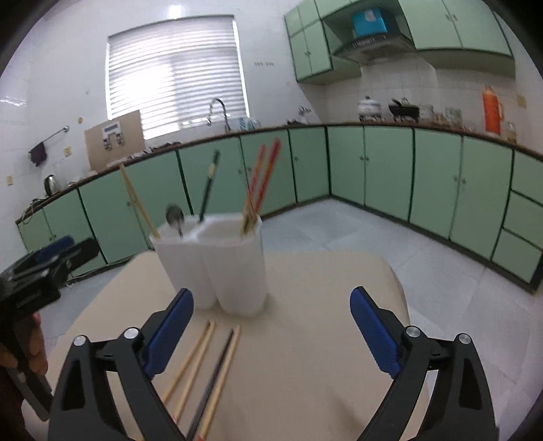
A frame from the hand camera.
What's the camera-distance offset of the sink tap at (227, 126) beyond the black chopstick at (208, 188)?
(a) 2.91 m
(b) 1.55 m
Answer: (b)
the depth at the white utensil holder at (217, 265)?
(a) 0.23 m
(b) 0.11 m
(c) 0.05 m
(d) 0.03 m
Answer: (a)
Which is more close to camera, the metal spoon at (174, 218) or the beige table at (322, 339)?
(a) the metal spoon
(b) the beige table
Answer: (b)
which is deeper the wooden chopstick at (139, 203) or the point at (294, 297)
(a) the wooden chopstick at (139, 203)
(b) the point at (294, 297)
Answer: (b)
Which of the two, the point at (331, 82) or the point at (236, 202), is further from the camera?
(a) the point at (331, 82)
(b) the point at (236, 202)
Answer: (a)
